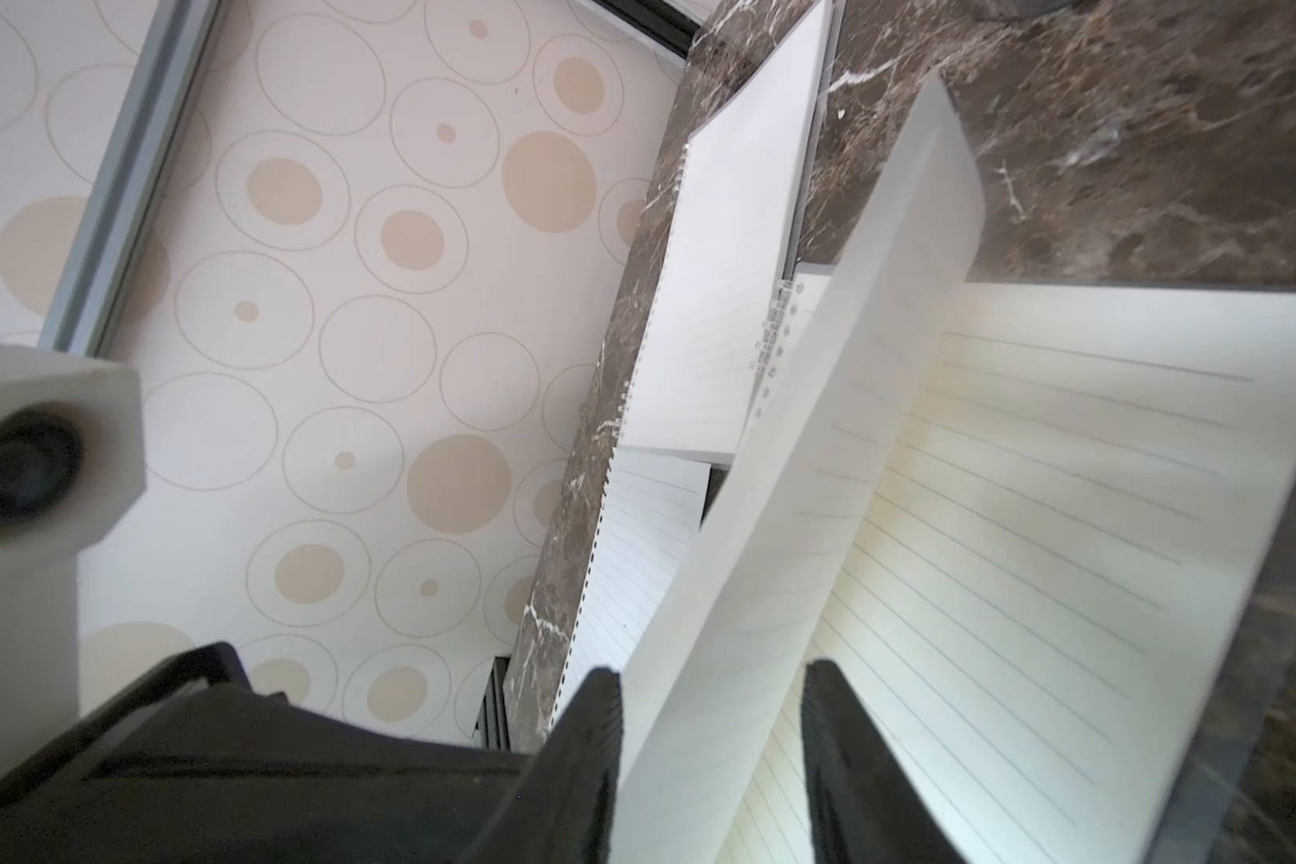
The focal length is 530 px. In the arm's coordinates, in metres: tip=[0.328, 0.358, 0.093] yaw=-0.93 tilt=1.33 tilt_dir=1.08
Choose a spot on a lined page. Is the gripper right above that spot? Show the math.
Lined page: pixel (1044, 584)
Going straight down, the gripper lands at: (1003, 716)
Gap right in the image ≈ 0.019 m
Gap up in the image ≈ 0.024 m
Image right, in the arm's axes = (cos(yaw), sin(yaw)) = (cos(-0.93), sin(-0.93)) = (0.598, -0.802)
Image up, in the arm's axes = (-sin(yaw), cos(yaw)) = (0.802, 0.598)
Move = gap right × image right + gap up × image up = 0.019 × (0.598, -0.802) + 0.024 × (0.802, 0.598) = (0.031, -0.001) m
Goal = tip + move = (0.328, 0.358) + (0.031, -0.001) = (0.359, 0.357) m
Length of the move = √(0.031² + (-0.001)²) = 0.031 m
Lined up (within 0.02 m)? 0.031 ≥ 0.02, so no
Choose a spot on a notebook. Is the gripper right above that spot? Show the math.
Notebook: pixel (743, 158)
Going straight down, the gripper lands at: (1003, 716)
Gap right in the image ≈ -0.082 m
Gap up in the image ≈ 0.308 m
Image right, in the arm's axes = (cos(yaw), sin(yaw)) = (cos(-0.93), sin(-0.93)) = (0.598, -0.802)
Image up, in the arm's axes = (-sin(yaw), cos(yaw)) = (0.802, 0.598)
Move = gap right × image right + gap up × image up = -0.082 × (0.598, -0.802) + 0.308 × (0.802, 0.598) = (0.198, 0.250) m
Goal = tip + move = (0.328, 0.358) + (0.198, 0.250) = (0.526, 0.608) m
Length of the move = √(0.198² + 0.250²) = 0.319 m
Lined up (within 0.02 m)? 0.319 ≥ 0.02, so no
